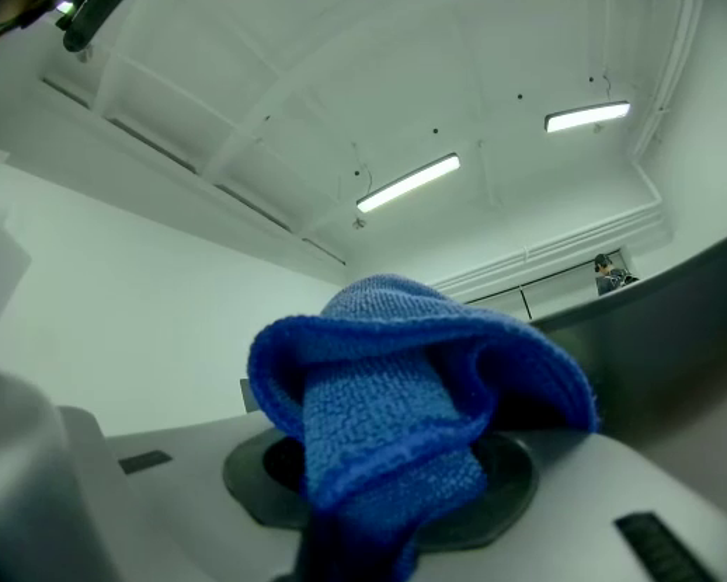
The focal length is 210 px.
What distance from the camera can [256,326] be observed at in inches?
80.80

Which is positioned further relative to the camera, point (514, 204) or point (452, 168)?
point (514, 204)

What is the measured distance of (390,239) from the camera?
3.70m

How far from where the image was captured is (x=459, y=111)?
1.76 m

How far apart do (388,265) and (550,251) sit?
2.49 metres

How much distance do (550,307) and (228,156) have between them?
451.3 cm

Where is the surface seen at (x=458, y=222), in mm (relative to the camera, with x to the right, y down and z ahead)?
(1467, -1081, 3035)

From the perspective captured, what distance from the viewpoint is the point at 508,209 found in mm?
2596

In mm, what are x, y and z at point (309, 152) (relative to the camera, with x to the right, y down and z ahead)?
(-639, -1589, 2166)

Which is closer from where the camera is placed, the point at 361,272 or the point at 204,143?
the point at 204,143

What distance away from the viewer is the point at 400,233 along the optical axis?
3603mm

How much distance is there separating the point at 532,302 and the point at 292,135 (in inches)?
148.89

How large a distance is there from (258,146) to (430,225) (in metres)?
2.67

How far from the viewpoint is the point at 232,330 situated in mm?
1828

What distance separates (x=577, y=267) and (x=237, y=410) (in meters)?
4.49

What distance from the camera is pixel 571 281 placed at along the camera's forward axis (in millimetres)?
2261

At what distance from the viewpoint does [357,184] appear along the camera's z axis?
267.8 centimetres

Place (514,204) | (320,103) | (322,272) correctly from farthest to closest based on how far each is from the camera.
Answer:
(322,272) → (514,204) → (320,103)

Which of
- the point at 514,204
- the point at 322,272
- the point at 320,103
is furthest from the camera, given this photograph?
the point at 322,272

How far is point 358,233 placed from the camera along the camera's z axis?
3586 mm

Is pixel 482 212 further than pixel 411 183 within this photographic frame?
Yes

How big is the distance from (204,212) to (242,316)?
132.7cm

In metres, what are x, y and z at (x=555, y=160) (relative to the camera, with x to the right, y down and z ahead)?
(2.703, -1.893, 2.063)
